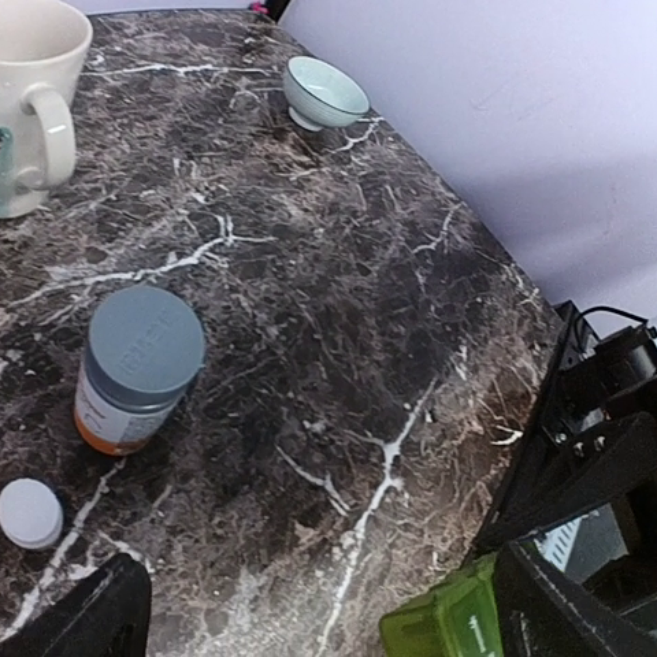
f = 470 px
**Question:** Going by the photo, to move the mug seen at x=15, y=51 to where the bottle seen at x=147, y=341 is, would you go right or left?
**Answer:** Right.

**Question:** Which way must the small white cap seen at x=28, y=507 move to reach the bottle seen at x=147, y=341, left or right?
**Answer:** Right.

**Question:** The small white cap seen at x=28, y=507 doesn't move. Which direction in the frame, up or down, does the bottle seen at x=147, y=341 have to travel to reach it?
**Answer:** Down.

